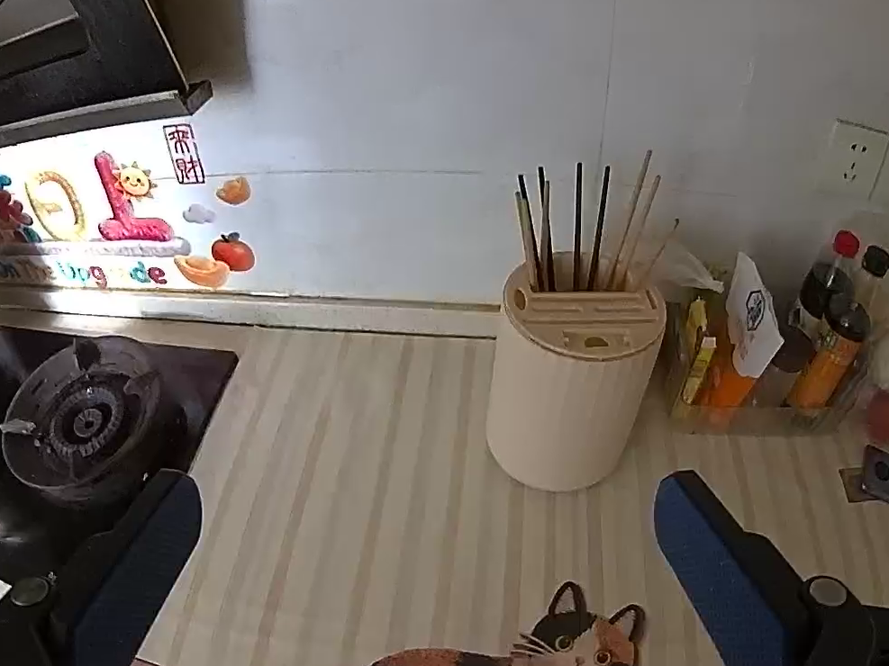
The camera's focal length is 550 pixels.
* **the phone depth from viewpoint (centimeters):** 48
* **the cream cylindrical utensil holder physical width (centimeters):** 13
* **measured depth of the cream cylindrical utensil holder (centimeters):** 40
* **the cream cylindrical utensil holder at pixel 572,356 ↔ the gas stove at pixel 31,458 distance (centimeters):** 61
